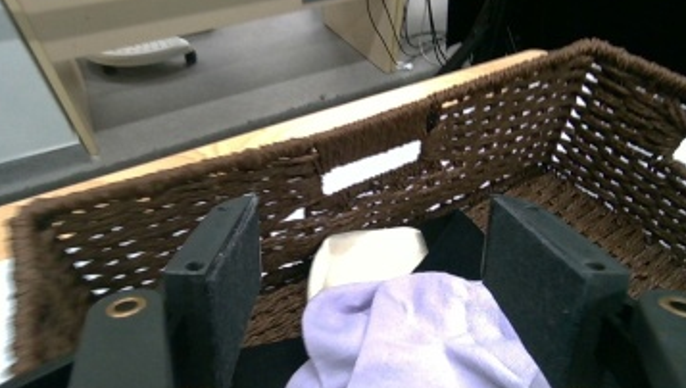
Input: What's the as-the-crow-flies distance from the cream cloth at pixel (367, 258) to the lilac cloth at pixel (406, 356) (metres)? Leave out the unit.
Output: 0.082
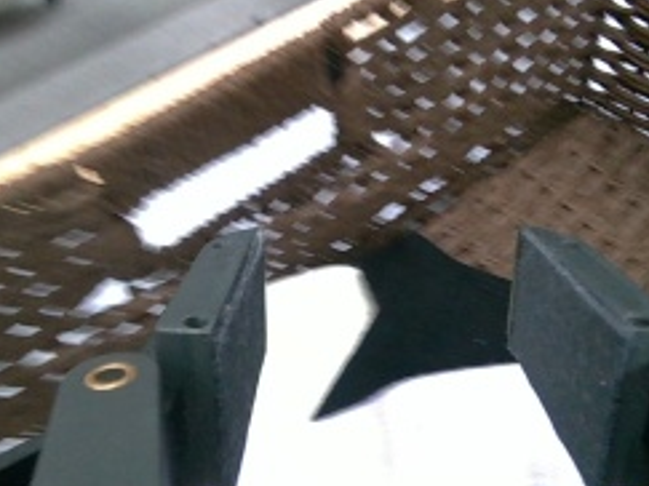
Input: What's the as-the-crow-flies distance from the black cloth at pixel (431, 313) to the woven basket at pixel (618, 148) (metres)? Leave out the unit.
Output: 0.151
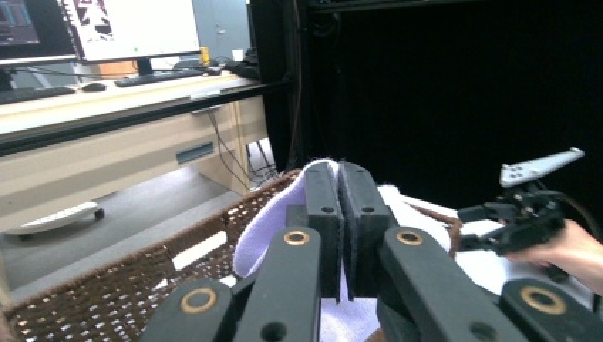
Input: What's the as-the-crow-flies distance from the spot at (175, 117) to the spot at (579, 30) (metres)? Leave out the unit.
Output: 1.571
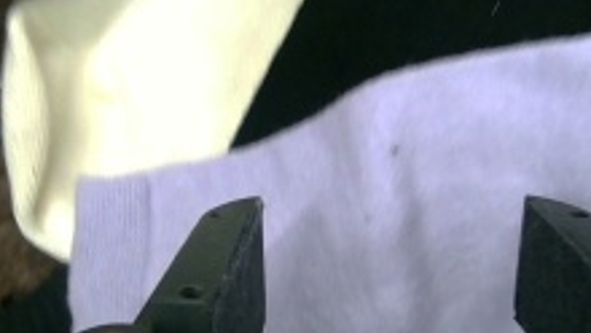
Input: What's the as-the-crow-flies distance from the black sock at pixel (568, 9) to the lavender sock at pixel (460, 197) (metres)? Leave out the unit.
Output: 0.048
